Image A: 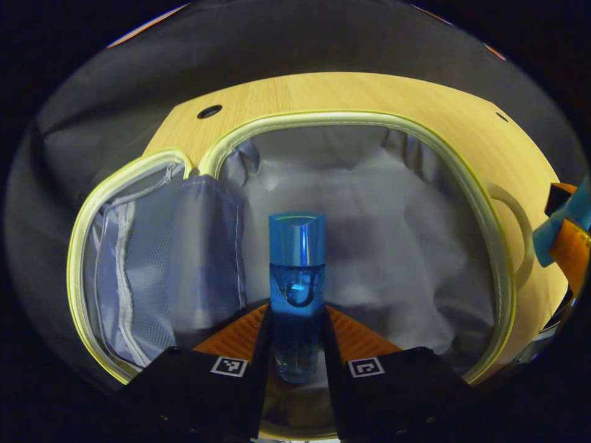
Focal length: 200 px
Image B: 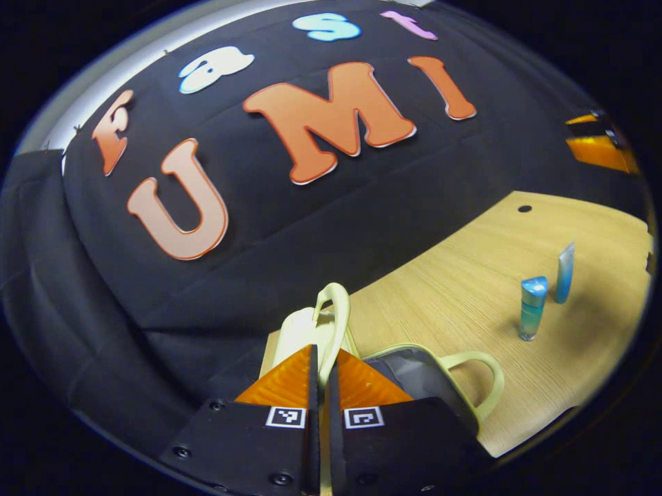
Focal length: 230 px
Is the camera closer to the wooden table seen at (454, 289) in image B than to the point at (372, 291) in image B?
yes
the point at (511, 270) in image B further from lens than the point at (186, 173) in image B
no
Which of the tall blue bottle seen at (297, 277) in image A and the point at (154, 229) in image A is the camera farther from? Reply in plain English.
Of the two, the tall blue bottle seen at (297, 277) in image A and the point at (154, 229) in image A, the farther is the point at (154, 229) in image A.
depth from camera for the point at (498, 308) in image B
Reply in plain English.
The estimated depth of the point at (498, 308) in image B from the camera is 13.5 in.
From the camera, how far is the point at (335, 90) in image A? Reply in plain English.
The point at (335, 90) in image A appears at a camera distance of 12.8 in.
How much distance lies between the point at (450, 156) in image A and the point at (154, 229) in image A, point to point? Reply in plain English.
The distance of the point at (450, 156) in image A from the point at (154, 229) in image A is about 12.2 in.
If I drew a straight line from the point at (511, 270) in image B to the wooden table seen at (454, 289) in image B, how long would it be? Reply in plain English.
The distance from the point at (511, 270) in image B to the wooden table seen at (454, 289) in image B is 6.5 in.
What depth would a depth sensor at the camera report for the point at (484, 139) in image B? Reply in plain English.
The camera is separated from the point at (484, 139) in image B by 21.6 in.
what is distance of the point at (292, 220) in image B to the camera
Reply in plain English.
Seen from the camera, the point at (292, 220) in image B lies at a depth of 22.3 in.
